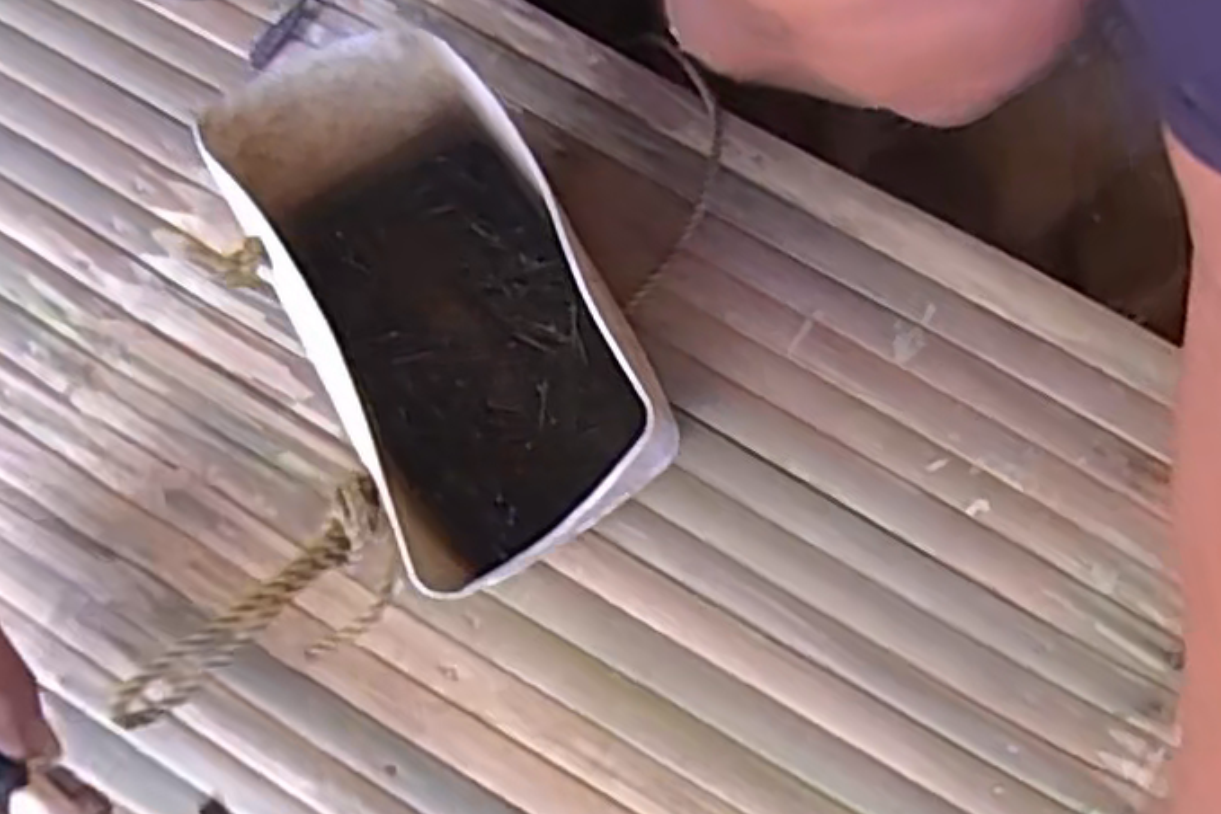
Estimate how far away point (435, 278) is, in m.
0.408
